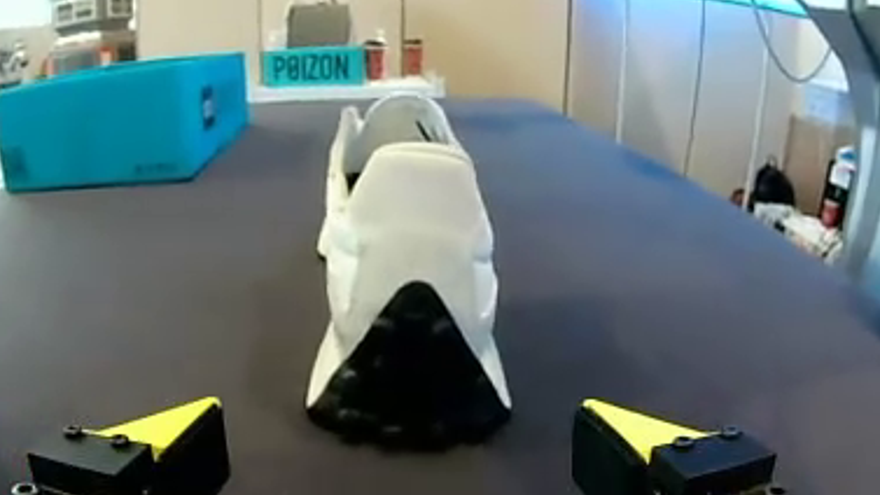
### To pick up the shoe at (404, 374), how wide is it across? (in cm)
6.5

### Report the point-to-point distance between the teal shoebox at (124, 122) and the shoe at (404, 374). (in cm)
50.0

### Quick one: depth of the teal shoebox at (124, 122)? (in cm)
51.0

